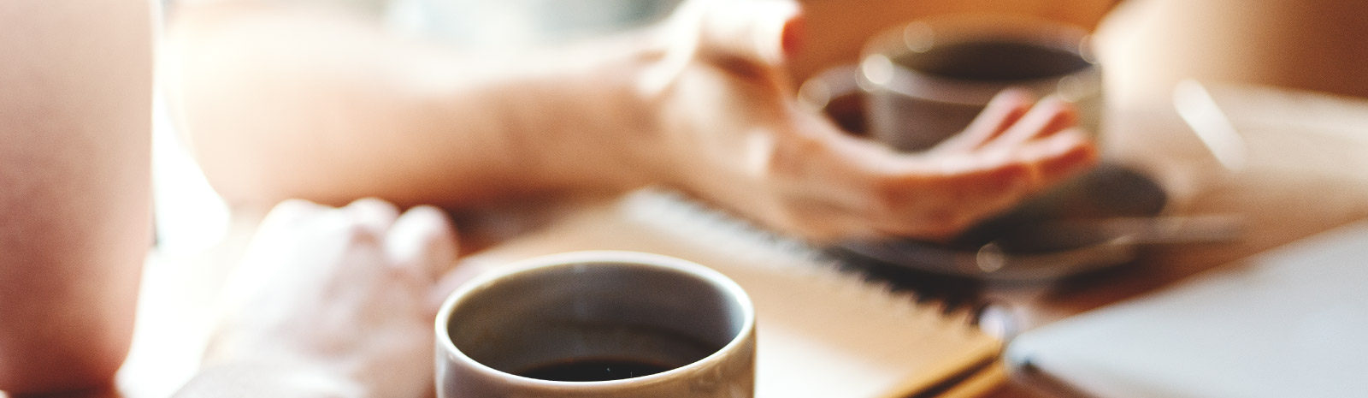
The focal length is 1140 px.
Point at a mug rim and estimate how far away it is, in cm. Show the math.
Location: (588, 258)
Edge pixels: (435, 319), (752, 302)
Span in pixels = √((752 − 435)² + (319 − 302)²) = 317 px
True span ≈ 7.9 cm
Depth = focal length × true span ÷ span in pixels = 1140 × 7.9 ÷ 317 = 28.4 cm
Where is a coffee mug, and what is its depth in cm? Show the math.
Location: (970, 73)
Edge pixels: (861, 86), (1093, 59)
Span in pixels = √((1093 − 861)² + (86 − 59)²) = 234 px
True span ≈ 9.6 cm
Depth = focal length × true span ÷ span in pixels = 1140 × 9.6 ÷ 234 = 46.8 cm
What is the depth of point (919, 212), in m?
0.388
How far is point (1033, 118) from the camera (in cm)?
40.0
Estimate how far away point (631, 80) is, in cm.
50.1
